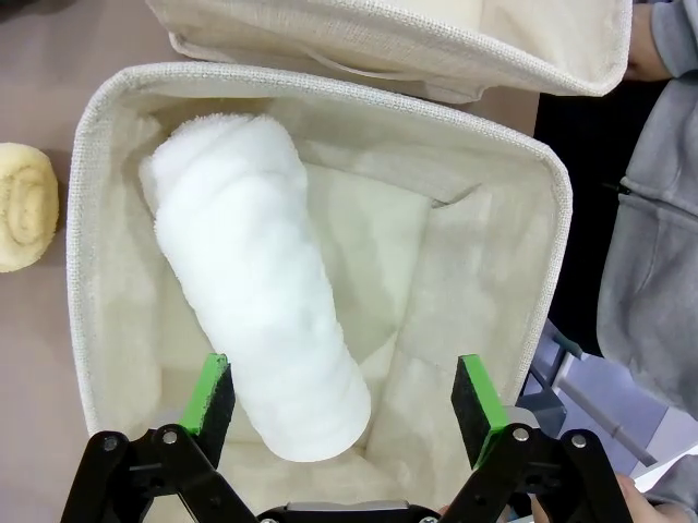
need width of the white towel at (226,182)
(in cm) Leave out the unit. 7.1
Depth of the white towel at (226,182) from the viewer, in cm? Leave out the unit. 16.6
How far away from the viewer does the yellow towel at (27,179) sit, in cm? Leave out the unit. 17.2
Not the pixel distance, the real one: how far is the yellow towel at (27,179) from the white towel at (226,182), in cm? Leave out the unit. 13.5
